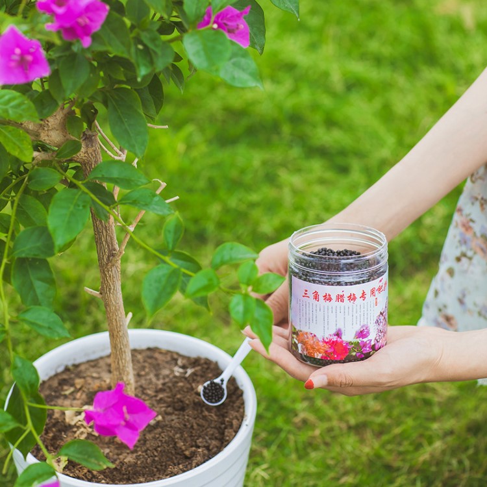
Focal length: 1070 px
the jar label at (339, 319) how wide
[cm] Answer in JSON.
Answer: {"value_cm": 8.2}
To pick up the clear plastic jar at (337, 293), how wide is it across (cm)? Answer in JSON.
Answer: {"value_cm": 8.3}
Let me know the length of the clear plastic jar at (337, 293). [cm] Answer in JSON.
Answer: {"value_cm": 12.0}
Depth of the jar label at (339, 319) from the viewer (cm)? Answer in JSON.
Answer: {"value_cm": 91.2}
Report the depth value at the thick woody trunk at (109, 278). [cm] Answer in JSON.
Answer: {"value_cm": 94.3}
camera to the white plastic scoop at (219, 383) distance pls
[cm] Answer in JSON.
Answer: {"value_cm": 101.6}
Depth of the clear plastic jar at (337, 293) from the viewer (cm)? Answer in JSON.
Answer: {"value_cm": 90.2}
